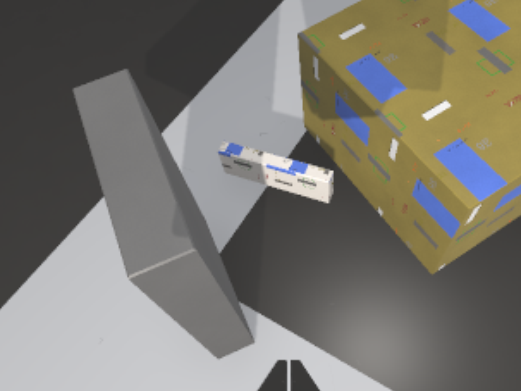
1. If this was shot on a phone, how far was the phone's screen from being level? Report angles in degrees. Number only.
32
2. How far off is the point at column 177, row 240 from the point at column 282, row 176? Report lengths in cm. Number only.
17.8
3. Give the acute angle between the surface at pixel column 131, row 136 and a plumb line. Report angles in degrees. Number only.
90
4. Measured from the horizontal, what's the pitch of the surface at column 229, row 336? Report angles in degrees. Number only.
90
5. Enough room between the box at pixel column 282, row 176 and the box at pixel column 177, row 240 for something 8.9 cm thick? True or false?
False
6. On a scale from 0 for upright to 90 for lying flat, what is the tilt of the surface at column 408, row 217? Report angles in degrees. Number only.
0
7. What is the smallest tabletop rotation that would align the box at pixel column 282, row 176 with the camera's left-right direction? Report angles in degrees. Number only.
23
